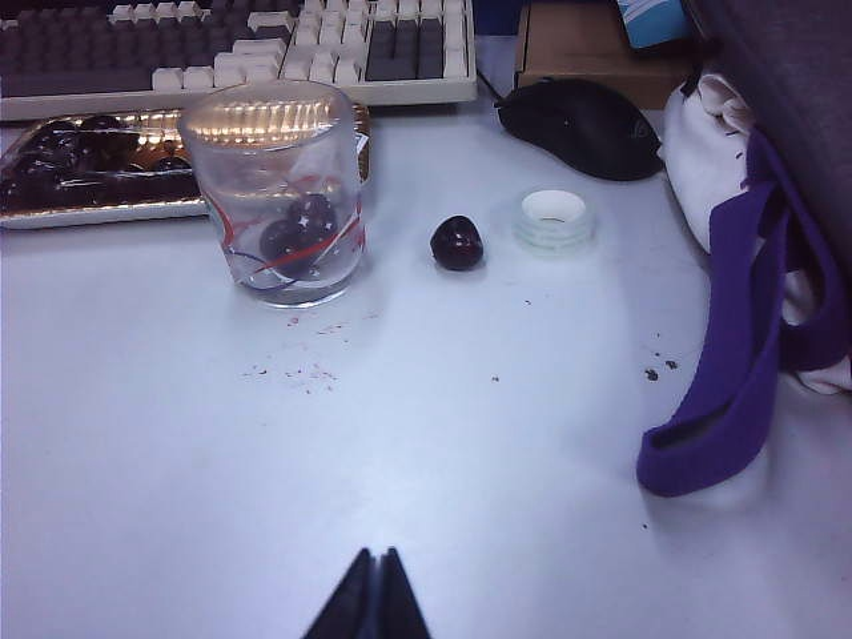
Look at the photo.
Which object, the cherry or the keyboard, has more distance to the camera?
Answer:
The keyboard.
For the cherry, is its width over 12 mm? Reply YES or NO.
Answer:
YES.
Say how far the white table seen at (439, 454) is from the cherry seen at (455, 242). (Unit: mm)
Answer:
Approx. 122 mm.
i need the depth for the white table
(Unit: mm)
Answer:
Approx. 244 mm.
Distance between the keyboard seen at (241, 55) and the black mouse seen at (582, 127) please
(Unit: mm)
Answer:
Approx. 270 mm.
